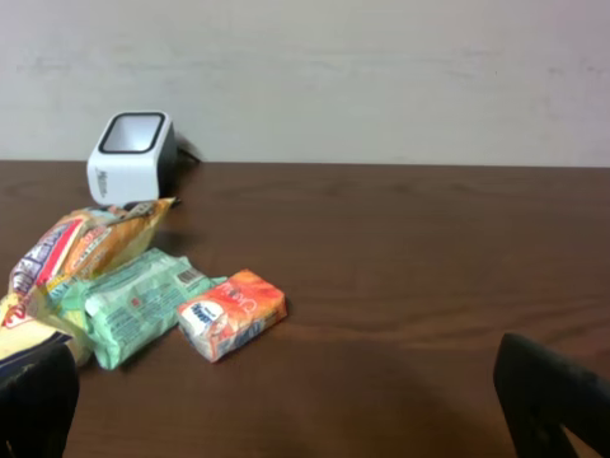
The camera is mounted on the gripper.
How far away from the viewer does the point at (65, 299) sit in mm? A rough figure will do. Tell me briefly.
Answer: Approximately 291mm.
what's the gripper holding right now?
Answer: Nothing, it's empty
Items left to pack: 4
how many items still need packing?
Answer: 4 items
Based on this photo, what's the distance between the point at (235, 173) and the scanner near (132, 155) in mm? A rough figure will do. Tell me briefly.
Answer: About 149mm apart.
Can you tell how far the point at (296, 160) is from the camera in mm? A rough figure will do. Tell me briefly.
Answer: 615mm.
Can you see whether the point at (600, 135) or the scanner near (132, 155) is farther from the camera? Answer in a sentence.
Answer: It would be the point at (600, 135).
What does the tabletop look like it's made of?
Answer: Dark brown wood
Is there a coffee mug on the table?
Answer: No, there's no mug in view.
